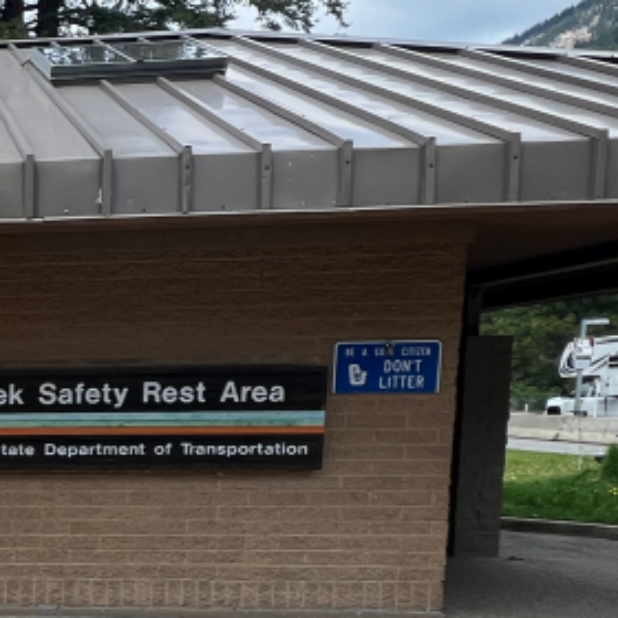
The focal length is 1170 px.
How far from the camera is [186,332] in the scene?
8214mm

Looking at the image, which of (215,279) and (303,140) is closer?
(303,140)

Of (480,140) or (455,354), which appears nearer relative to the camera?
(480,140)

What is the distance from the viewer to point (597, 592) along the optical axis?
34.5 ft

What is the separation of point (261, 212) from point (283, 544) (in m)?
2.82

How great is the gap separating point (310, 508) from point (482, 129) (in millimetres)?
3017

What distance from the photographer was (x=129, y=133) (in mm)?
7165

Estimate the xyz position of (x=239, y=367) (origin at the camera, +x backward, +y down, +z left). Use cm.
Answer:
(-823, 41, 49)

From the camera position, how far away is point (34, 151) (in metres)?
6.78

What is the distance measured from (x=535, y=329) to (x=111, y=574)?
5464cm

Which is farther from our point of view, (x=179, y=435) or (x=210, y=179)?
(x=179, y=435)

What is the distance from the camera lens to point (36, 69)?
947 cm

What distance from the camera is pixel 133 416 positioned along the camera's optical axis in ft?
26.8

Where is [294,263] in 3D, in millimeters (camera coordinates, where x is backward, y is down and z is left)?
(-8219, -321, 107)

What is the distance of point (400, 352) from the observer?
27.3ft

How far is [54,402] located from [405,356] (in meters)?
2.48

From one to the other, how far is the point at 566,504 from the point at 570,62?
8384 mm

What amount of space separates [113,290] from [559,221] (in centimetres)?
309

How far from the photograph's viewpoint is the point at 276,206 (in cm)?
664

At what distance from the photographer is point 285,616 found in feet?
27.6

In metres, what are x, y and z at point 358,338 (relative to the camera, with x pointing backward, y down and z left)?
(-8.32, 0.20, -0.34)
